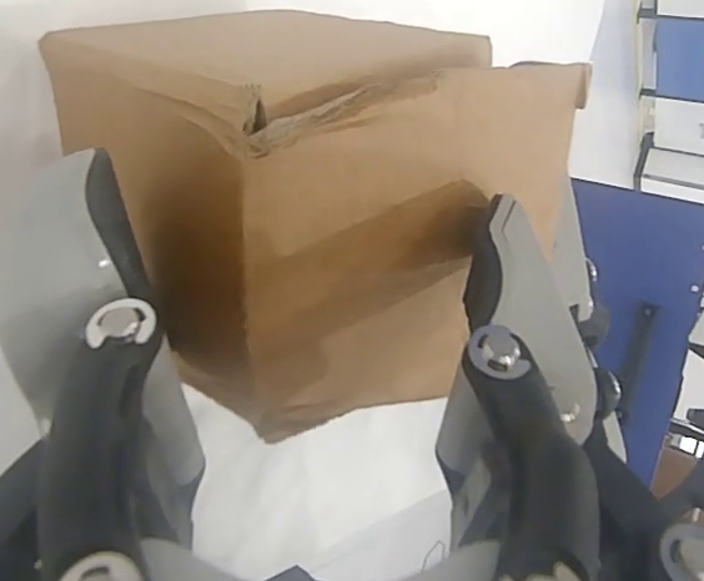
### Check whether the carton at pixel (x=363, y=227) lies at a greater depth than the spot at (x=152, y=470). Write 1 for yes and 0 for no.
1

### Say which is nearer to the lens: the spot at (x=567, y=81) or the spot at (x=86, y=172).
The spot at (x=86, y=172)

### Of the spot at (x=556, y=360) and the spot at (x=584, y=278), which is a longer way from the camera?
The spot at (x=584, y=278)

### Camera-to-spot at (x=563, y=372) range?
9.6cm

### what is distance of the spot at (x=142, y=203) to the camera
11.4cm

